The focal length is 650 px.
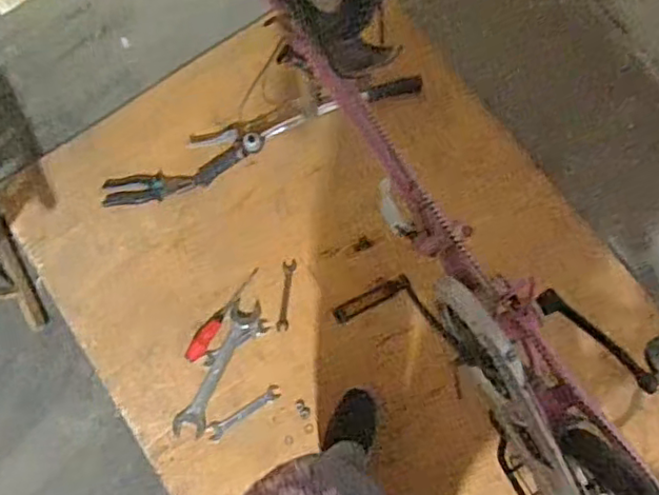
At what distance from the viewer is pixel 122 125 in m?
1.392

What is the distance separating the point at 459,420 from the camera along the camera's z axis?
116.1cm

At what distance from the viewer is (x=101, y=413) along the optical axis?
1.257 m

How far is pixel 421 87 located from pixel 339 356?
589 mm

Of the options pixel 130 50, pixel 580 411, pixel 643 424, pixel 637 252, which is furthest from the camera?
pixel 130 50

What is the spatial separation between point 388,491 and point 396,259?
16.87 inches

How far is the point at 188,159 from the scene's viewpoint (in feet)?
4.489

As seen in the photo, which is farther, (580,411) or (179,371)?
(179,371)

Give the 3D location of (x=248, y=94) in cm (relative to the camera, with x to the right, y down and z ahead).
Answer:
(-17.0, -32.4, 136.5)

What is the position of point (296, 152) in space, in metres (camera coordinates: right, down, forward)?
(-0.069, -0.198, 1.340)

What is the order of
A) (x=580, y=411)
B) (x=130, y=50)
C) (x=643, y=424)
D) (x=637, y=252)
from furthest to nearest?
(x=130, y=50) > (x=637, y=252) > (x=643, y=424) > (x=580, y=411)

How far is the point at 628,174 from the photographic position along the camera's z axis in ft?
4.356

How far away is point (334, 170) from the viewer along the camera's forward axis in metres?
1.319

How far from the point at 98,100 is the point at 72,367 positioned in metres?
0.580

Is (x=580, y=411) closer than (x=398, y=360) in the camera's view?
Yes

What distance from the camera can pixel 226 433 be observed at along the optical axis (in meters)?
1.217

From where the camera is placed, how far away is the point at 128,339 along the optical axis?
1.259m

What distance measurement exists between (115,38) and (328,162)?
1.932 feet

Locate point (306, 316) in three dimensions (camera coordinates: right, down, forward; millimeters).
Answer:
(-45, 136, 1270)

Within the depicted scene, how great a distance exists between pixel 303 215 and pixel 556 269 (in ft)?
1.701

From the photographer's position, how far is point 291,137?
134.6 centimetres

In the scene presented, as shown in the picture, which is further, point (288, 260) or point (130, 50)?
point (130, 50)

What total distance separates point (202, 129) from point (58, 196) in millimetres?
330
